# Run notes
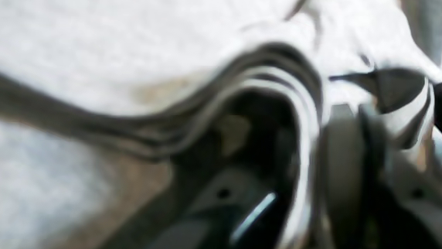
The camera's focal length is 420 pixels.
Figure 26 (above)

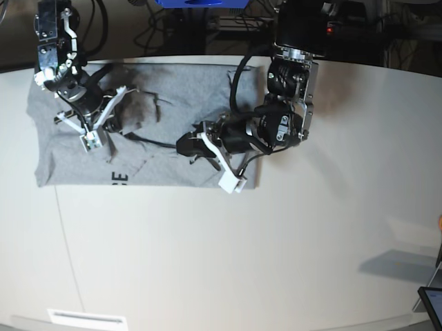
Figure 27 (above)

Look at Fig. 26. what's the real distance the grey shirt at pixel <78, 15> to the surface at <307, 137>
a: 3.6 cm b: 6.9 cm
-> b
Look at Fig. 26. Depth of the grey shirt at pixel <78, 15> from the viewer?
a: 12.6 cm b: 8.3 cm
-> a
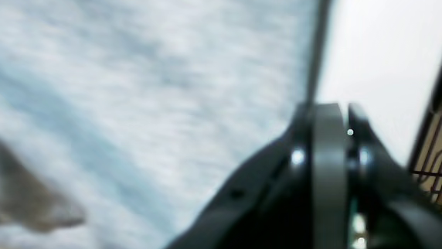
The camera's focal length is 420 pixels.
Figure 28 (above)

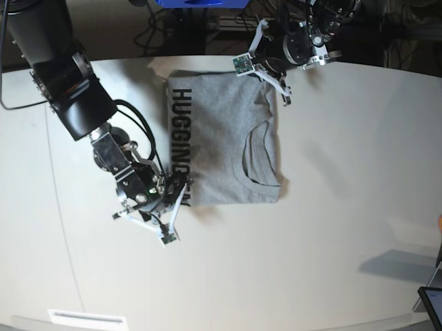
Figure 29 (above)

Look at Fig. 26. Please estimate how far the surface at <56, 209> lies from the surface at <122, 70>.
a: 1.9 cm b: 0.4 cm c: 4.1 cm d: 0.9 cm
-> c
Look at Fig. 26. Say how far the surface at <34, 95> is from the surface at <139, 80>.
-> 2.6 cm
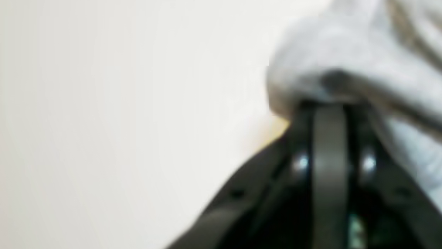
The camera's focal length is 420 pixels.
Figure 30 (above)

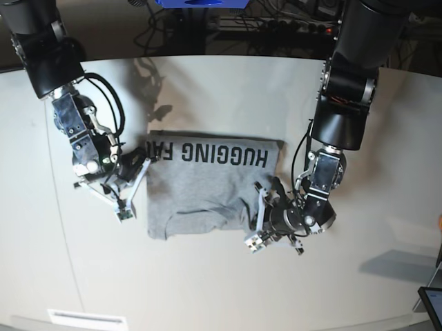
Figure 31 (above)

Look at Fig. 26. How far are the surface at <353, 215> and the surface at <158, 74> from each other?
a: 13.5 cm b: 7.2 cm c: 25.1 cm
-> b
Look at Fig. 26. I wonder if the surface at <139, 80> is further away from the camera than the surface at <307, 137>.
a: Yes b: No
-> a
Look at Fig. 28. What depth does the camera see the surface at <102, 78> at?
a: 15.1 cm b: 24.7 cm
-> a
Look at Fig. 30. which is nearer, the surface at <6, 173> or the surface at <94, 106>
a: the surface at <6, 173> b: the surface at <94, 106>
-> b
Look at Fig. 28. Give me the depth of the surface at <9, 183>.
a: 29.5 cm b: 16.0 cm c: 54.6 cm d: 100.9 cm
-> b
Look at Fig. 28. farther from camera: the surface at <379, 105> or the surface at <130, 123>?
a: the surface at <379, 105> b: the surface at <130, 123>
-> b
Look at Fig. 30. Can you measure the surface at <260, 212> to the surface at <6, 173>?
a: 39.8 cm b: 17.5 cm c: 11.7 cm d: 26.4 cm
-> b
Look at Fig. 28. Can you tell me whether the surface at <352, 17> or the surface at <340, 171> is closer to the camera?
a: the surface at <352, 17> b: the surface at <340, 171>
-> b
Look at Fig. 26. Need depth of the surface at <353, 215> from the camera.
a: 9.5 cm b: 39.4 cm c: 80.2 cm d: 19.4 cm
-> a
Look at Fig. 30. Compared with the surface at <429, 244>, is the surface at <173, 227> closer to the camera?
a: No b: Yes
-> a
